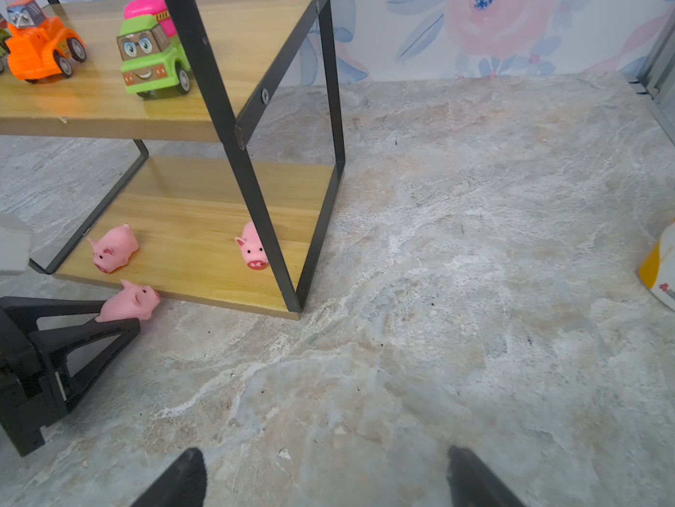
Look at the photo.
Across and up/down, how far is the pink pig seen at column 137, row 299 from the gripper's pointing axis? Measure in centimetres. It's 16.7 centimetres left and 5.9 centimetres down.
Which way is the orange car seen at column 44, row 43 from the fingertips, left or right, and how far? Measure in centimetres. 17.3 centimetres left.
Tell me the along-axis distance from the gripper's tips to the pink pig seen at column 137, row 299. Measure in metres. About 0.195 metres.
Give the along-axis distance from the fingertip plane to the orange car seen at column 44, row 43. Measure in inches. Something like 7.2 inches.
